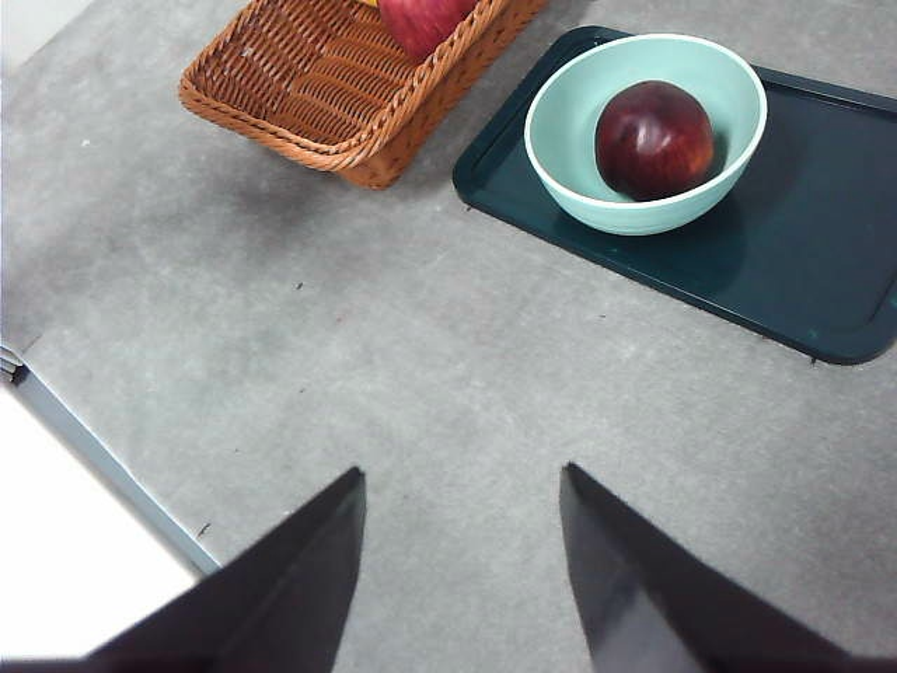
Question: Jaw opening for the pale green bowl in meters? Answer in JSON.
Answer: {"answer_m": 0.118}

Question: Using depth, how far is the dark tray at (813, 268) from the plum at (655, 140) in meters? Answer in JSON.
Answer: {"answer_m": 0.104}

